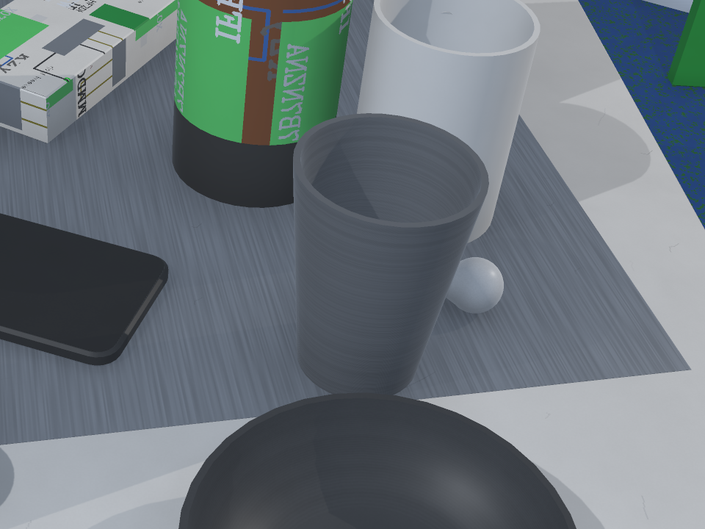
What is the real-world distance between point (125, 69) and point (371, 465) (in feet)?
1.084

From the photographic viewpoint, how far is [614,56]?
285.4 cm

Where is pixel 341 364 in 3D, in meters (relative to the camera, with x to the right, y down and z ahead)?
(-0.005, 0.043, 0.506)

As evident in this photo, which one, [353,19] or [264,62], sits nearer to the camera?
[264,62]

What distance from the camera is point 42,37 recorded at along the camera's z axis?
671 millimetres

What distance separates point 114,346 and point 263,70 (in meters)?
0.154

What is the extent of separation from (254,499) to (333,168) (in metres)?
0.147

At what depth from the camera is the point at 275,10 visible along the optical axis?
0.550 m

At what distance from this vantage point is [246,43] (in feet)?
1.840

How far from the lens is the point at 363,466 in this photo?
47.6 cm

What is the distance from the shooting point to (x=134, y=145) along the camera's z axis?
0.653 metres

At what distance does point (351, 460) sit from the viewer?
475 millimetres

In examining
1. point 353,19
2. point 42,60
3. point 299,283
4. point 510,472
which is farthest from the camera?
point 353,19

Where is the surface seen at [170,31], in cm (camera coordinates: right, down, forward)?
(-11.5, -14.7, 73.9)

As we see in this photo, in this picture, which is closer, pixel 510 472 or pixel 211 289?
pixel 510 472

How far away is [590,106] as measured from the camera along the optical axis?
0.752 m

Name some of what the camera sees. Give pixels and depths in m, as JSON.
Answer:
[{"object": "bulb", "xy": [476, 285], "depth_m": 0.560}]

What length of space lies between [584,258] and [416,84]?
14.2 cm
